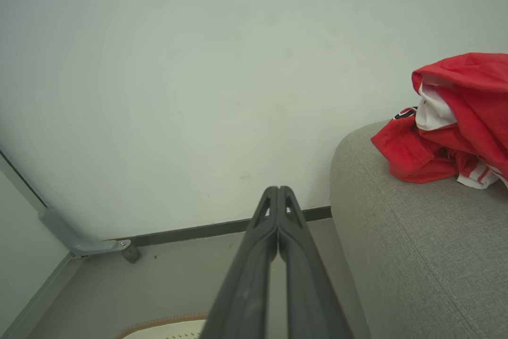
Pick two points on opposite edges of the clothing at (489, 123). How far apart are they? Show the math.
Physical size ≈ 14.8 cm
Opposite edges: (477, 188), (502, 53)
Size in the image = √((502 - 477)² + (188 - 53)²) = 137 px
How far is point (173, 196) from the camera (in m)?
0.696
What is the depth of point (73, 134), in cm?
57.9
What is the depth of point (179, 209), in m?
0.724
